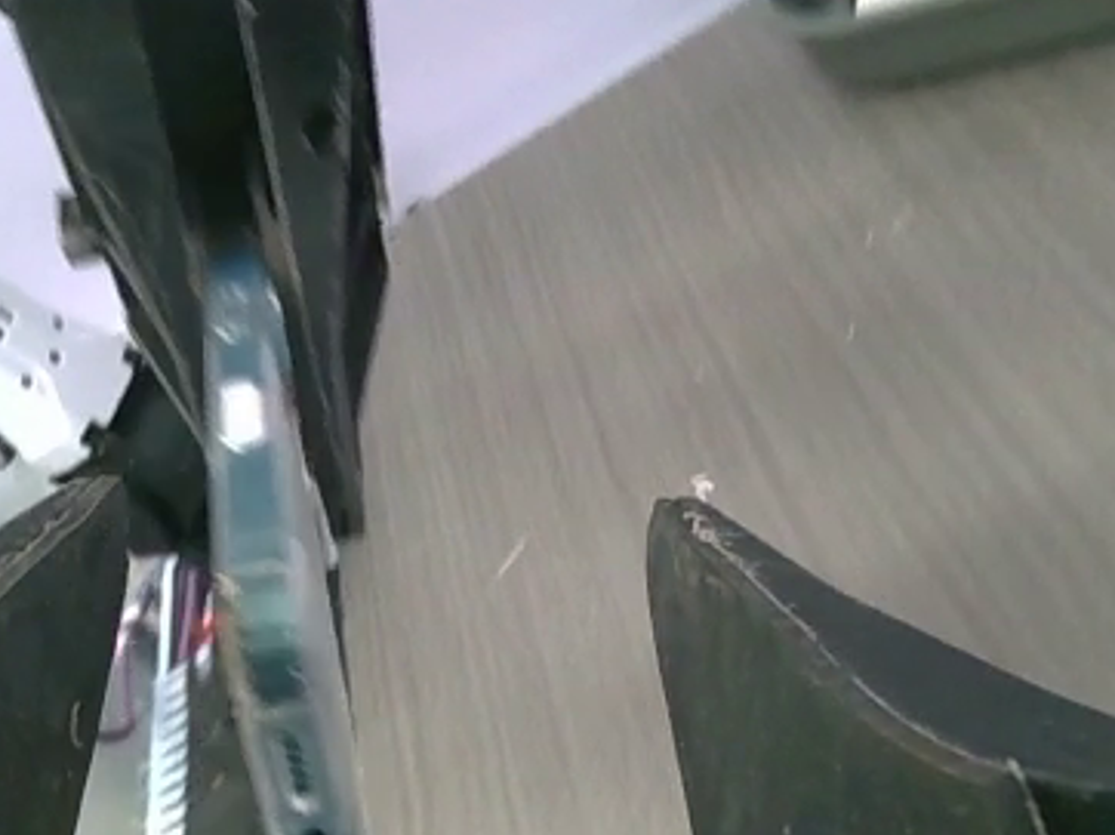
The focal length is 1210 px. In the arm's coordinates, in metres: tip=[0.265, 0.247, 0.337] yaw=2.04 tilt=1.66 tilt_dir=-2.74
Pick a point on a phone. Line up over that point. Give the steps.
Phone: pixel (266, 513)
Spot straight below the gripper: below the image
Gap right in the image ~ -0.016 m
Gap up in the image ~ 0.007 m
Image right, in the arm's axes = (cos(yaw), sin(yaw)) = (cos(2.04), sin(2.04)) = (-0.452, 0.892)
Image up, in the arm's axes = (-sin(yaw), cos(yaw)) = (-0.892, -0.452)
Move = gap right * image right + gap up * image up = -0.016 * (-0.452, 0.892) + 0.007 * (-0.892, -0.452) = (0.001, -0.017) m
Goal = tip + move = (0.265, 0.247) + (0.001, -0.017) = (0.266, 0.230) m
Distance to move = sqrt(0.001**2 + (-0.017)**2) = 0.017 m
Lined up before moving (within 0.02 m)? 0.017 < 0.02, so yes
